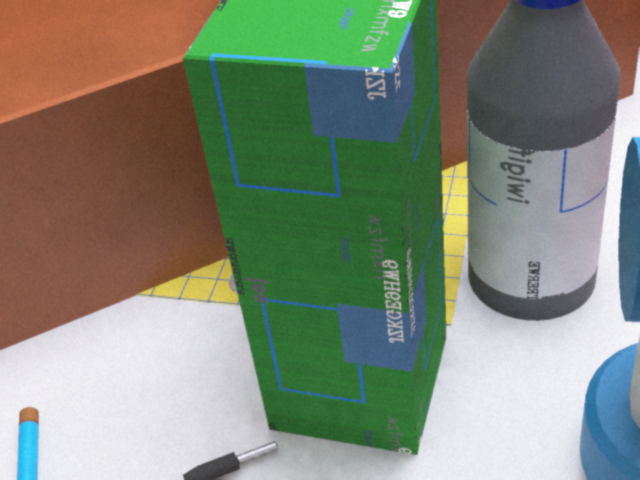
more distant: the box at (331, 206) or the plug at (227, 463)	The plug
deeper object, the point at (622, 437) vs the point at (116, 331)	The point at (116, 331)
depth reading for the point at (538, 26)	14.7 inches
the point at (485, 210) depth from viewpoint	16.9 inches
